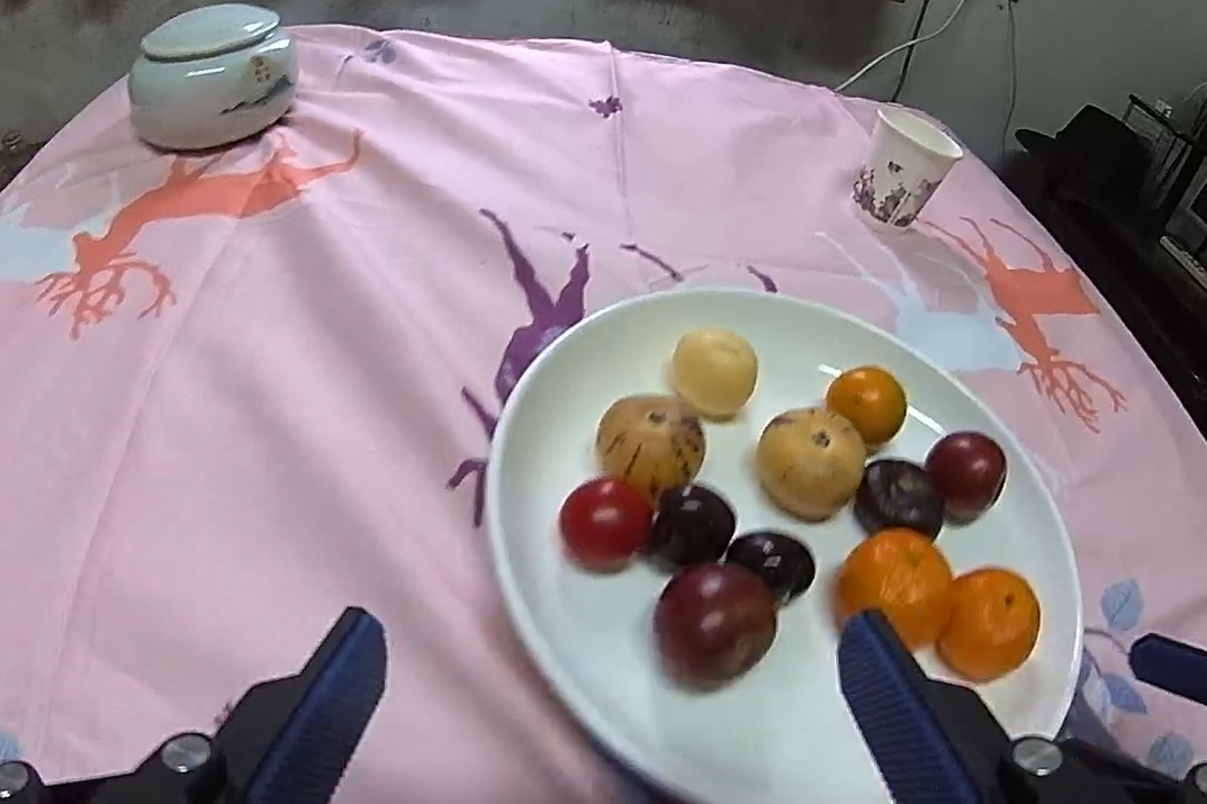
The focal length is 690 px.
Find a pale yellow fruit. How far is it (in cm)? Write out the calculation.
Pixel: (712, 362)
Edge pixels: (714, 328), (714, 418)
Span in the image = 418 - 328 = 90 px
True span ≈ 3.9 cm
Depth = focal length · true span / span in the image = 690 · 3.9 / 90 = 29.9 cm
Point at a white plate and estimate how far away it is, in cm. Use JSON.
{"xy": [768, 753], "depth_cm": 21.1}
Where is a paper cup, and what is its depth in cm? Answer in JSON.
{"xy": [912, 154], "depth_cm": 43.2}
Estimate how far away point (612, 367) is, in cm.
29.7
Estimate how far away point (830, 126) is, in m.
0.597
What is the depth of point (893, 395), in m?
0.298
